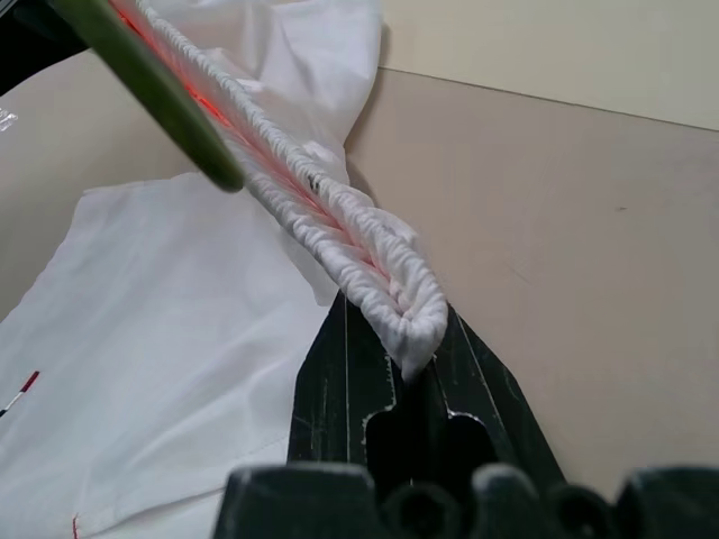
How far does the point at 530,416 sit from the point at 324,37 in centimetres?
27.5

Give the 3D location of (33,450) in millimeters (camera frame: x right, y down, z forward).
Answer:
(-156, 88, 212)

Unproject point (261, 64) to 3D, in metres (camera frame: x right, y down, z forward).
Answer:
(-0.053, -0.117, 0.253)

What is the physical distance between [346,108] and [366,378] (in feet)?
0.69

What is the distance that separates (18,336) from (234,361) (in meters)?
0.17

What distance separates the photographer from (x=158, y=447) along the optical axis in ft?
0.61

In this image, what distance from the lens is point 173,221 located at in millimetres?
284

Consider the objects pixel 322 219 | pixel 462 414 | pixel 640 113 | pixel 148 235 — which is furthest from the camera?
pixel 148 235

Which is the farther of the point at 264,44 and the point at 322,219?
the point at 264,44

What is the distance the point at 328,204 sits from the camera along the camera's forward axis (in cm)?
8.4

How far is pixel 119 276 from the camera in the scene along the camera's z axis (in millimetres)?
272

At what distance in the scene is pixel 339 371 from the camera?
6.2 cm

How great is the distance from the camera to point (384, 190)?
0.24 meters

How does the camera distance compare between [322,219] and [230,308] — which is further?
[230,308]

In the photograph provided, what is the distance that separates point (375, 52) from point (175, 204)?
16.1 cm

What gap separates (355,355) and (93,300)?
0.26 m

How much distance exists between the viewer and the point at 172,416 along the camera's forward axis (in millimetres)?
196

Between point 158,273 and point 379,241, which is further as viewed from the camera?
point 158,273

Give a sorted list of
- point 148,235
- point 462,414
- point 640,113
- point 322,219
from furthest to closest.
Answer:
point 148,235 → point 640,113 → point 322,219 → point 462,414

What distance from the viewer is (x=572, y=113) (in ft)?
0.76

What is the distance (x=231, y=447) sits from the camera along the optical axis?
0.18 metres

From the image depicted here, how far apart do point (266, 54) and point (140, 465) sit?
224 mm

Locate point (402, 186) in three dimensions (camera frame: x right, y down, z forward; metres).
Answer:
(0.027, -0.045, 0.243)
